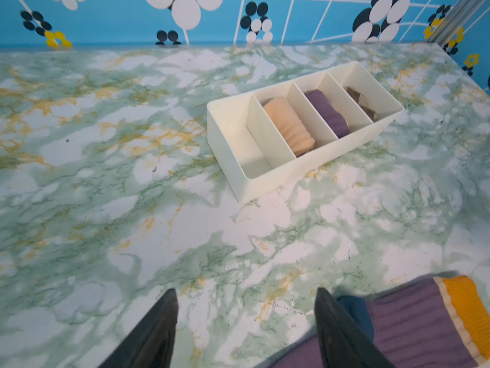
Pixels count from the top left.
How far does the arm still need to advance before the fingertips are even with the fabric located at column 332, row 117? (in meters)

0.259

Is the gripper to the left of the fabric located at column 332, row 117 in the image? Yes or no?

yes

